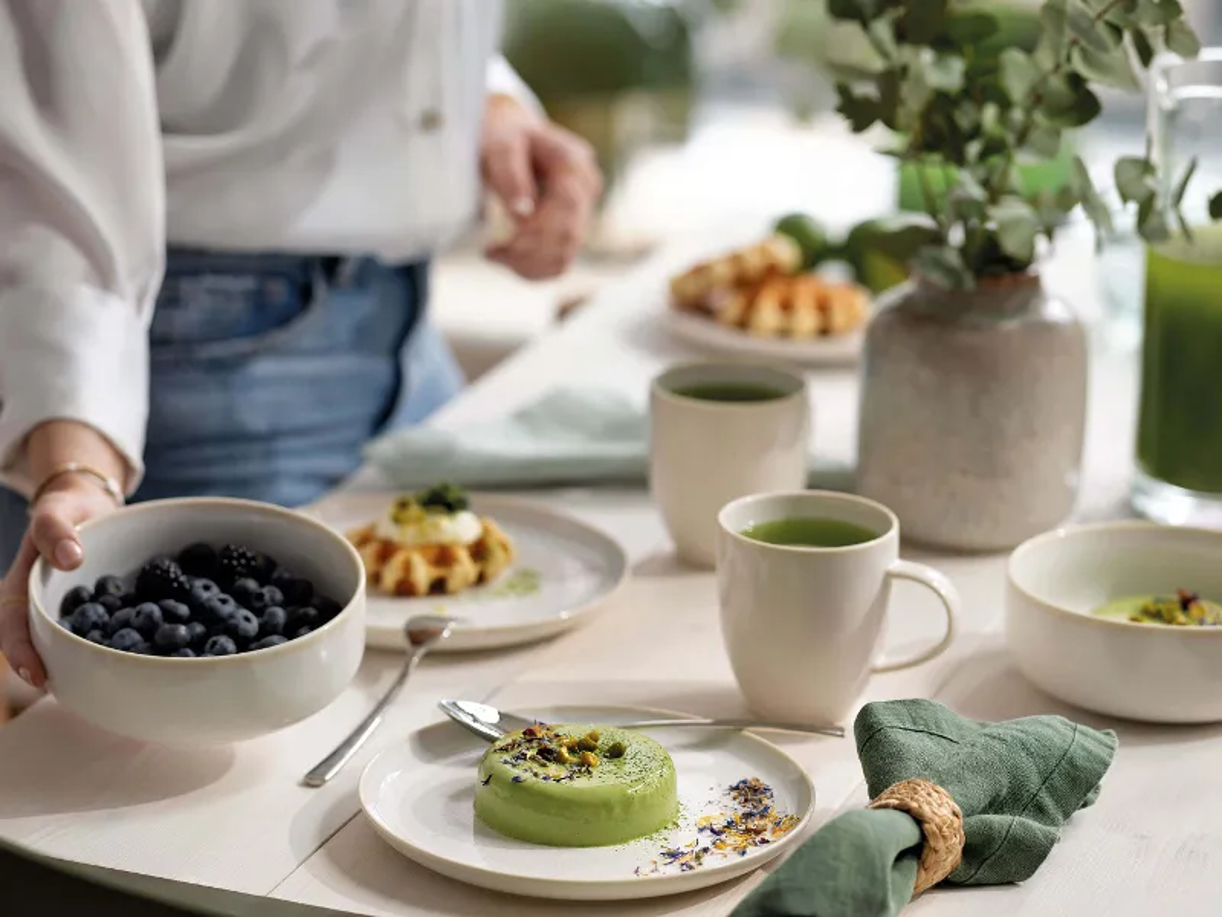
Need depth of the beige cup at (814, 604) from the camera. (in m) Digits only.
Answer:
1.22
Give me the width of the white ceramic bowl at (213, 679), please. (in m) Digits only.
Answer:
0.15
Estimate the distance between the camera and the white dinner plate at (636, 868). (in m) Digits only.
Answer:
1.09
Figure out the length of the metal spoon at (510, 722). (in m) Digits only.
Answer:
0.19
